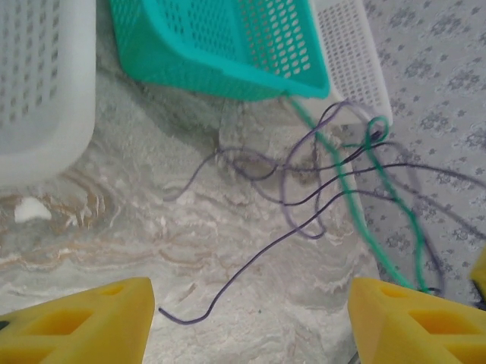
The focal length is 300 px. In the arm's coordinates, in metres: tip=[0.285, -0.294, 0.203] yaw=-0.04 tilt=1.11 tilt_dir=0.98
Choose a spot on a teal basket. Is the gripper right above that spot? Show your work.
Teal basket: at (228, 38)
Spot straight below the gripper: (64, 303)
Gap right in the picture: about 0.122 m
Gap up in the picture: about 0.350 m
Picture right, in the arm's axes = (cos(yaw), sin(yaw)) = (cos(-0.04), sin(-0.04)) = (0.999, -0.040)
Picture up, in the arm's axes = (-sin(yaw), cos(yaw)) = (0.040, 0.999)
Move = gap right * picture right + gap up * picture up = 0.122 * (0.999, -0.040) + 0.350 * (0.040, 0.999) = (0.136, 0.345) m
New position = tip + move = (0.285, -0.294) + (0.136, 0.345) = (0.421, 0.051) m
Distance to move = sqrt(0.136^2 + 0.345^2) = 0.371 m
Lined up (within 0.02 m)? 0.371 >= 0.02, so no
